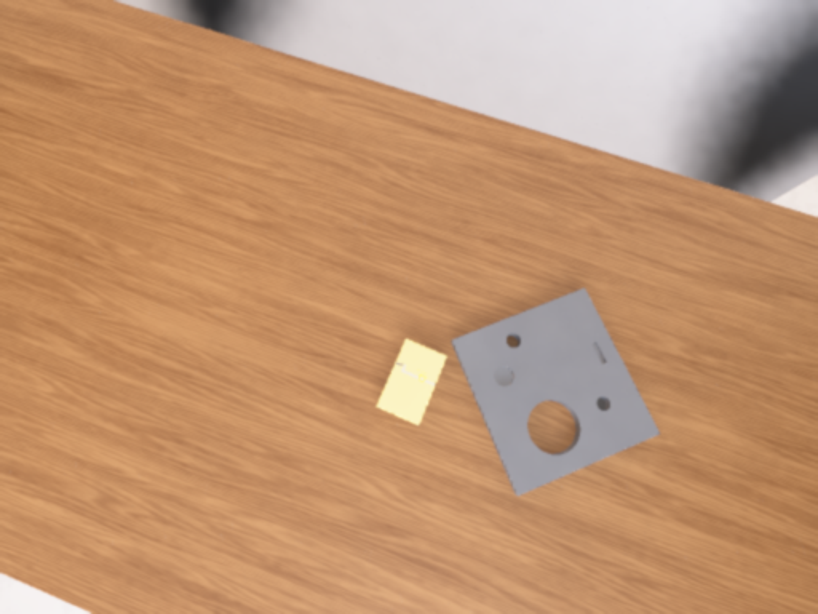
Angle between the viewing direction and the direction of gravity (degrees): 14
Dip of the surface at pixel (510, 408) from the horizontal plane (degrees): 0
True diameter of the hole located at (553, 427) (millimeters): 49
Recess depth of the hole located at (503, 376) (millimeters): 3
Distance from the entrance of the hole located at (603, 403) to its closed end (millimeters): 10
